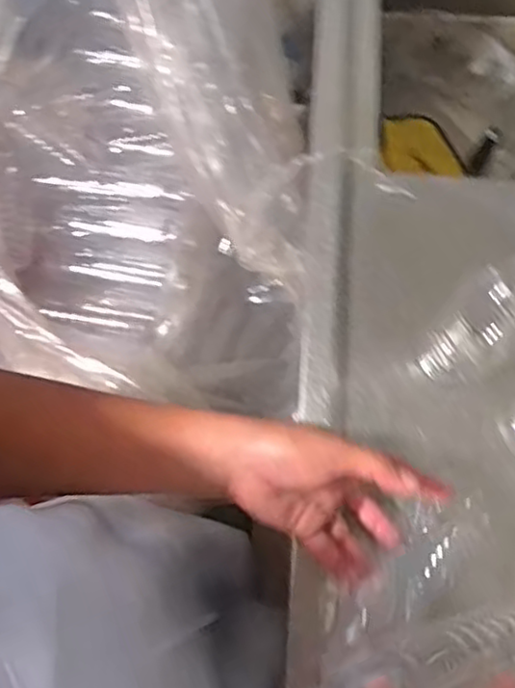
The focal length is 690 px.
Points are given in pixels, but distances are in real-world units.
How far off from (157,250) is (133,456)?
434 mm

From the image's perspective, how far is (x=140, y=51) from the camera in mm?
787

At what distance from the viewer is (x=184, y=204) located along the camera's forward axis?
840 mm

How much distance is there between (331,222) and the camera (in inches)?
25.12

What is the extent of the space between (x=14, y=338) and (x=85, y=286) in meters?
0.144

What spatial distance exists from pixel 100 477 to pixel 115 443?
0.034 meters

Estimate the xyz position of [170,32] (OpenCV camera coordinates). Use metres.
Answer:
(-0.092, -0.329, 0.705)

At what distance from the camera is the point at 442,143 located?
0.980 metres

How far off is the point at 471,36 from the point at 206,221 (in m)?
0.624

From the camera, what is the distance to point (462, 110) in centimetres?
109.2

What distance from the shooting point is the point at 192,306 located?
844mm

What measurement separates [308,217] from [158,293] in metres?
0.258

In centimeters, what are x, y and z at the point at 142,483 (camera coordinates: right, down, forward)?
(-7.3, 8.8, 45.2)

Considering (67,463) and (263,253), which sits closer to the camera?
(67,463)

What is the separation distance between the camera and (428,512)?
0.525 meters

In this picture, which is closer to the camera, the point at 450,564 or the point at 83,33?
the point at 450,564

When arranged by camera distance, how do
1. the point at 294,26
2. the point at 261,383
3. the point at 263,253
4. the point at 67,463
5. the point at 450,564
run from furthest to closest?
1. the point at 294,26
2. the point at 261,383
3. the point at 263,253
4. the point at 450,564
5. the point at 67,463

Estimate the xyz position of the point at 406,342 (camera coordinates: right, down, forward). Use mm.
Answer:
(127, -2, 585)

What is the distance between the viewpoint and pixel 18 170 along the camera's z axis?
0.795 meters

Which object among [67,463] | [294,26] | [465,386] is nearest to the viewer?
[67,463]

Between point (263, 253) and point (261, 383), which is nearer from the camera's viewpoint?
point (263, 253)

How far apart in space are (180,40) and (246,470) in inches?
19.50

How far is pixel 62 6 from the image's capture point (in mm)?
807
